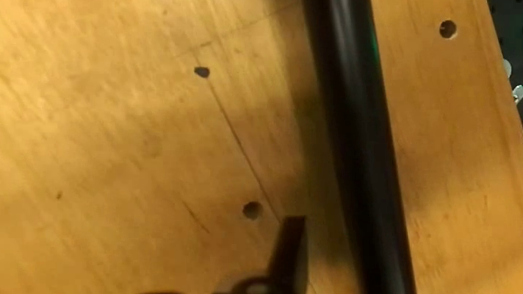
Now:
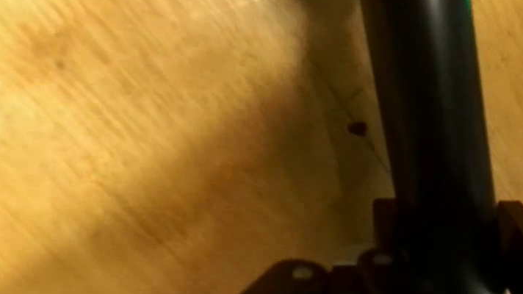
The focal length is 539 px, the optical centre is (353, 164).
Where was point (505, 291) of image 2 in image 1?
moved
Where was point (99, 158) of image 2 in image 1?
out of view
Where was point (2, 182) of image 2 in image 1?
out of view
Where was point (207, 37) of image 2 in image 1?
out of view
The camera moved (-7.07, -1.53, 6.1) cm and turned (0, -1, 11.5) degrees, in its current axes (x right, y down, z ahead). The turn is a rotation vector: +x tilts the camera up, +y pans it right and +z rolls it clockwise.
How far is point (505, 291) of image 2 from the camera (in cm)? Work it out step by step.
Match in image 1: it moved, so can't triangulate
Depth by eye ≈ 16.0 cm
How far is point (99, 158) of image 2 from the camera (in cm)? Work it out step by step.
Match in image 1: out of view, so can't triangulate
Depth by eye ≈ 15.2 cm
